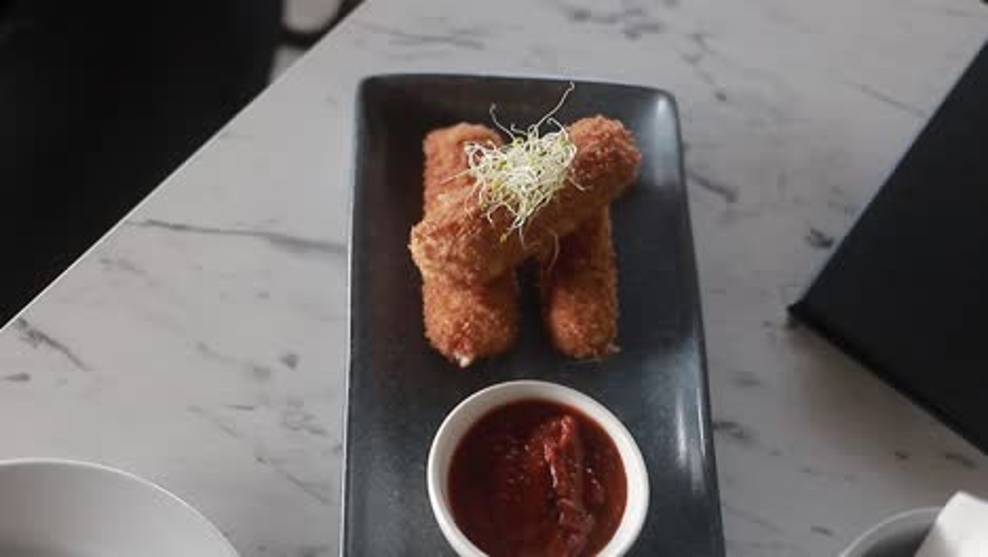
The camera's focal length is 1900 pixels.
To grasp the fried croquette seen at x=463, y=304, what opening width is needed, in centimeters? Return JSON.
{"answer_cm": 3.2}
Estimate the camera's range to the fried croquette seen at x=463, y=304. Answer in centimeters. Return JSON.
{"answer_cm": 67.2}
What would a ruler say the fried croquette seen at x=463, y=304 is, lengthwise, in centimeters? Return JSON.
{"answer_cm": 8.3}
